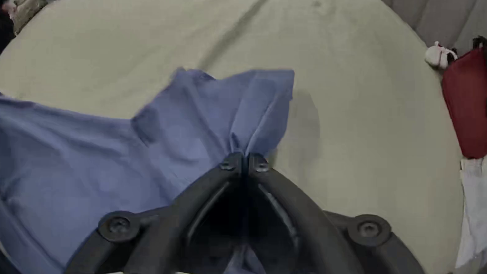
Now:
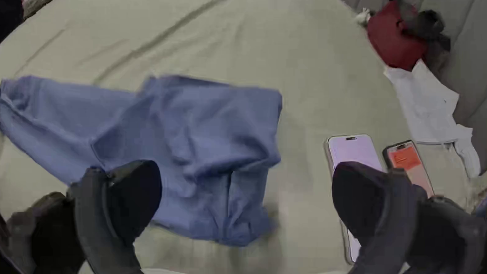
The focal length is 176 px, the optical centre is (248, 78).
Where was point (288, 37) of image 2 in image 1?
[364, 151]
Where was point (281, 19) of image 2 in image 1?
[345, 84]
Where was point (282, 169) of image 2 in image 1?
out of view
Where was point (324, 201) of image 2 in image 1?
out of view
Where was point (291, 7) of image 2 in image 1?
[349, 43]
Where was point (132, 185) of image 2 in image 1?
on the gripper
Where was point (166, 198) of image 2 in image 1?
out of view
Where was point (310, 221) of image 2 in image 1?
out of view
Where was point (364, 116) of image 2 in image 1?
out of view
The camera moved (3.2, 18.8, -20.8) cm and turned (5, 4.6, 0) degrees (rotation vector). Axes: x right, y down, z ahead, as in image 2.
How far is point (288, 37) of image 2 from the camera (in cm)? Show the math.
In image 1: (364, 151)
Lens distortion: too large to triangulate
Depth by eye ≈ 37.4 cm
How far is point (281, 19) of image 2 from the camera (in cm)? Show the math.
In image 1: (345, 84)
Lens distortion: too large to triangulate
Depth by eye ≈ 44.9 cm
